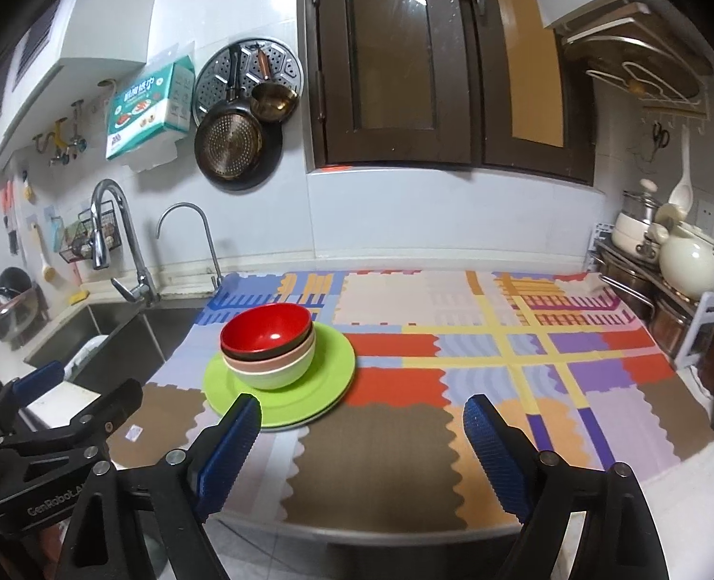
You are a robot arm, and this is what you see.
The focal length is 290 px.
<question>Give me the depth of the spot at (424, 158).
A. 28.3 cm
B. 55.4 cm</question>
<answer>B</answer>
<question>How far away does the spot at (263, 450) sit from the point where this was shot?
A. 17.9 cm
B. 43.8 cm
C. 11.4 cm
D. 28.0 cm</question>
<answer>D</answer>
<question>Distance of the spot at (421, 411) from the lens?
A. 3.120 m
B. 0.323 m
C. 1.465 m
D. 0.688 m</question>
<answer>B</answer>
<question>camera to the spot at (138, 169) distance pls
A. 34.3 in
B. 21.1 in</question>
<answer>B</answer>
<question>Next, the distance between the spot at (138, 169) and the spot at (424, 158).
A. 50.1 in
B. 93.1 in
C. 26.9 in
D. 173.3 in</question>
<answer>C</answer>
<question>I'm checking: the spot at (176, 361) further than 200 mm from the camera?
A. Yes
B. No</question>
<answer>A</answer>
